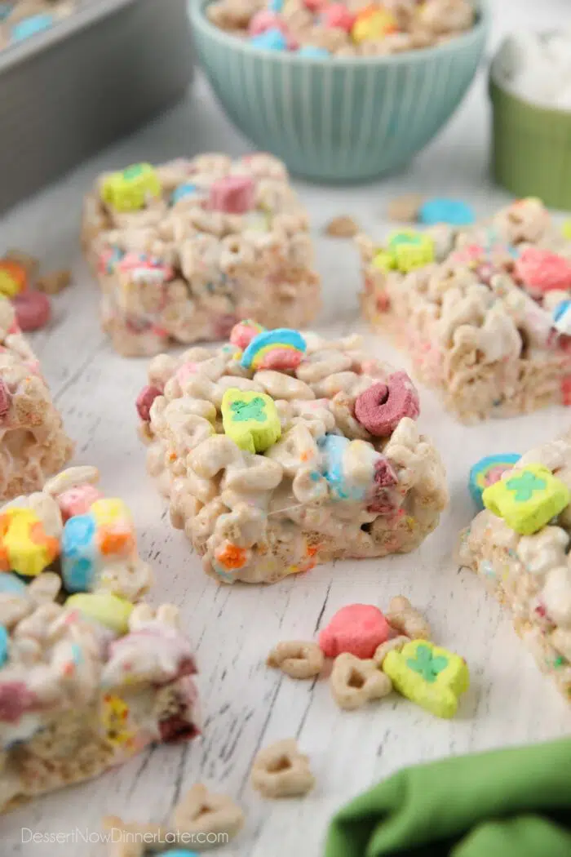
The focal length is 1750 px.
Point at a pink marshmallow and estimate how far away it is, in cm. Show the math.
Pixel: (355, 632)
Endpoints: (319, 644), (386, 620)
Size in the image = sqrt((386 - 319)^2 + (644 - 620)^2) = 71 px
Physical size: about 1.4 cm
Distance from the camera = focal length * physical size / size in the image = 1750 * 1.4 / 71 = 34.5 cm
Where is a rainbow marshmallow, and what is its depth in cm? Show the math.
Pixel: (275, 350)
Endpoints: (241, 359), (305, 343)
Size in the image = sqrt((305 - 241)^2 + (359 - 343)^2) = 66 px
Physical size: about 1.5 cm
Distance from the camera = focal length * physical size / size in the image = 1750 * 1.5 / 66 = 39.8 cm
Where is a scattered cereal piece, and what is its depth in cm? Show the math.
Pixel: (428, 676)
Endpoints: (388, 652), (460, 694)
Size in the image = sqrt((460 - 388)^2 + (694 - 652)^2) = 83 px
Physical size: about 1.6 cm
Distance from the camera = focal length * physical size / size in the image = 1750 * 1.6 / 83 = 33.7 cm
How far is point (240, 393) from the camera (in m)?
0.373
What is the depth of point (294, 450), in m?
0.363
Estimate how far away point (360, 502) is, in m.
0.364
